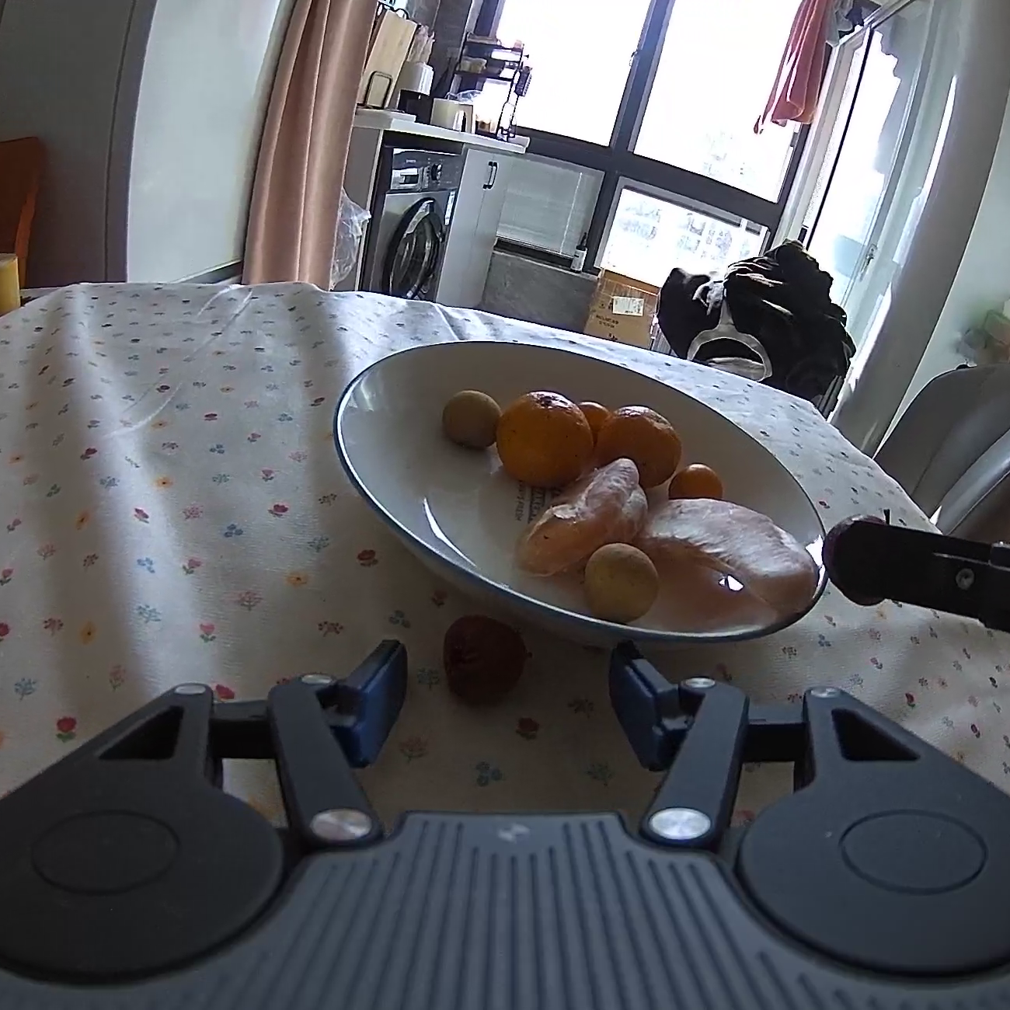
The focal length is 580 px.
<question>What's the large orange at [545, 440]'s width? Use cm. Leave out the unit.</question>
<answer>4</answer>
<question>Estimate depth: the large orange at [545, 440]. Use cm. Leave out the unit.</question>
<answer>24</answer>
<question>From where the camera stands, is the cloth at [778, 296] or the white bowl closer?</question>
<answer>white bowl</answer>
